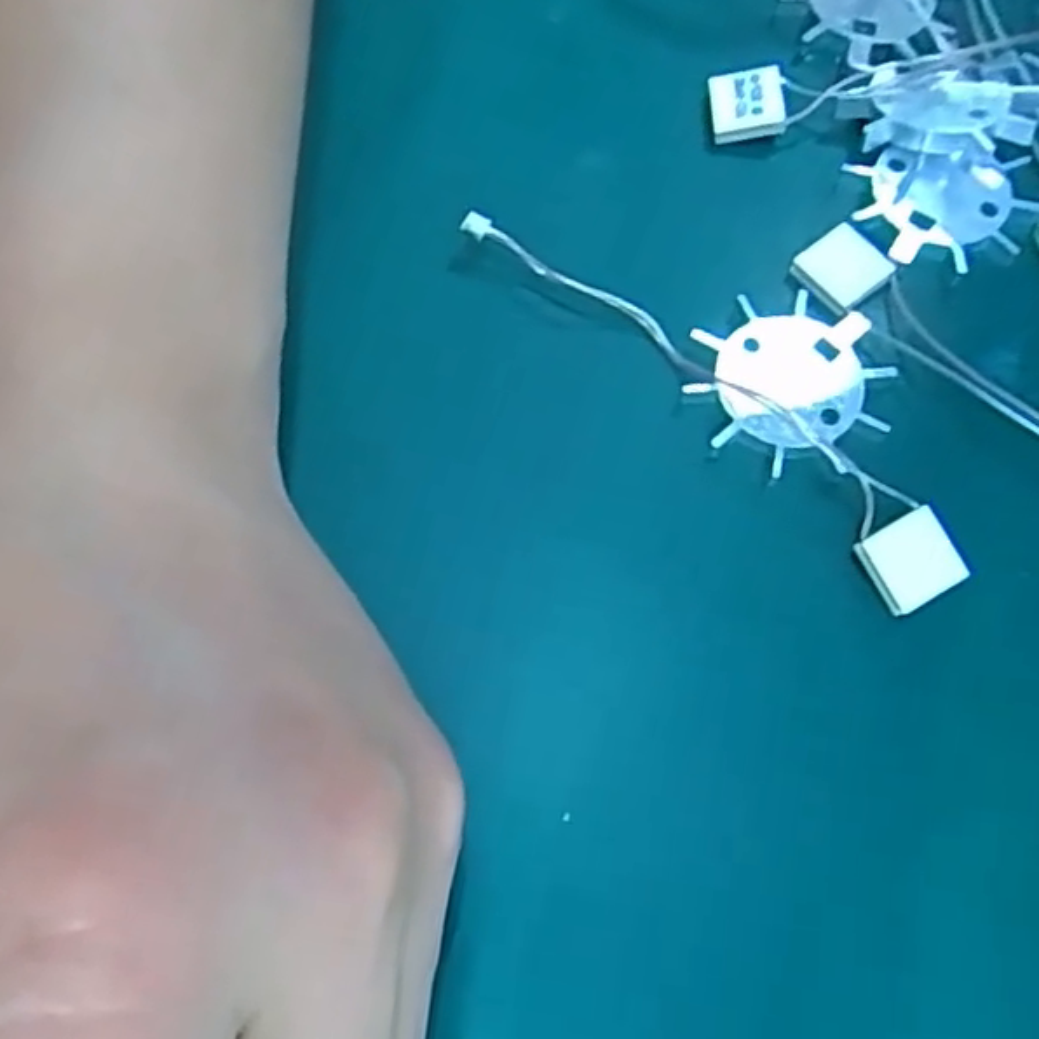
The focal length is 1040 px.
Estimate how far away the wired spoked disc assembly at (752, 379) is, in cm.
20.8
